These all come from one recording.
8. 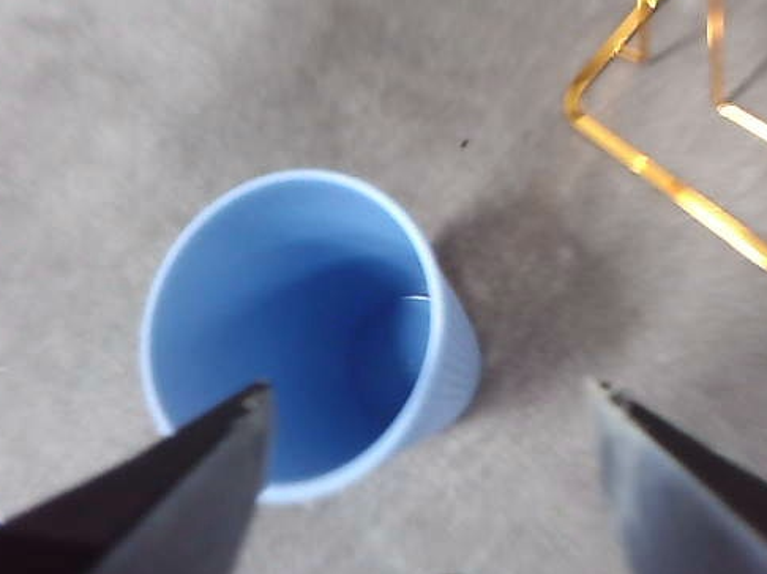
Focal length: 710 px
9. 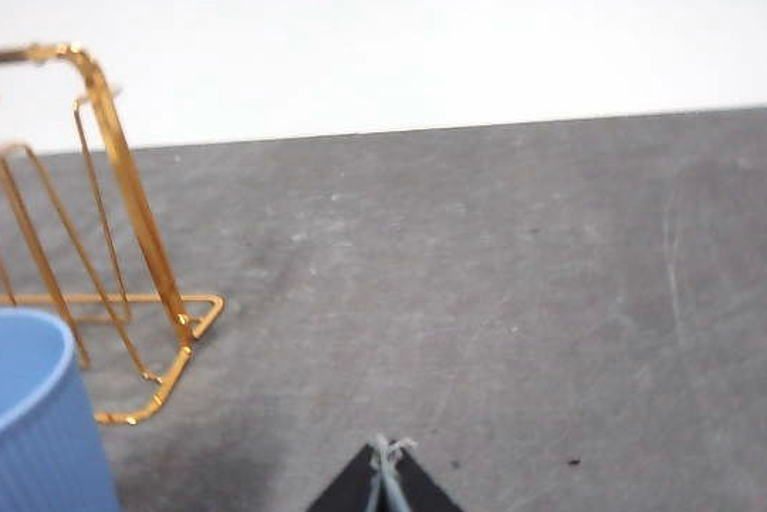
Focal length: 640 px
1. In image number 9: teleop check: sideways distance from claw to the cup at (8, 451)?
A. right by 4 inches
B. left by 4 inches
B
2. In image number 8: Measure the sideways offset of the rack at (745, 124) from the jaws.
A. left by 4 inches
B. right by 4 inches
B
